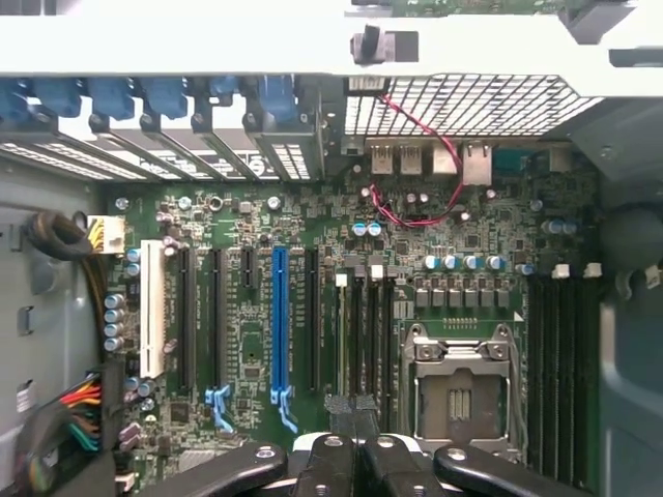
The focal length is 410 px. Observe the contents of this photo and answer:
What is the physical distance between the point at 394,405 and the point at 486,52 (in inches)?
8.60

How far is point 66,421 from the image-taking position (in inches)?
8.74

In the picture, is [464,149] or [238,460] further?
[464,149]

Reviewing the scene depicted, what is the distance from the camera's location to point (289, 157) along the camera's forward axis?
0.199 m

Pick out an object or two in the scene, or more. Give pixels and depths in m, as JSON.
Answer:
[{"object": "motherboard", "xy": [248, 357], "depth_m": 0.271}, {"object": "socket", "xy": [460, 388], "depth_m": 0.266}]

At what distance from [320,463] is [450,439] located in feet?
0.692

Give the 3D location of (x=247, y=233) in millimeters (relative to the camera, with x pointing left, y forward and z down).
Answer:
(55, 271, -13)

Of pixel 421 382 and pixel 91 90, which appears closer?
pixel 91 90

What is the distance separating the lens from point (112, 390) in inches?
10.01

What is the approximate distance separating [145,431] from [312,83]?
24.6 cm

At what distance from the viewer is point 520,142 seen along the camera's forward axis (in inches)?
9.43

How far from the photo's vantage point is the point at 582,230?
26.9cm

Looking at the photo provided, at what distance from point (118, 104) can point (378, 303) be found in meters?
0.184

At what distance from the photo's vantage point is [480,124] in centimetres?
21.4

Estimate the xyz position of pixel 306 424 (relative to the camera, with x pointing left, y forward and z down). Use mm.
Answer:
(16, 269, 113)

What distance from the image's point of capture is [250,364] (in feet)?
0.887

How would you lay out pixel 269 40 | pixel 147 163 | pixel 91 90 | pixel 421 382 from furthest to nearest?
1. pixel 421 382
2. pixel 147 163
3. pixel 91 90
4. pixel 269 40

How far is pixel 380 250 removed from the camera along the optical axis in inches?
10.61
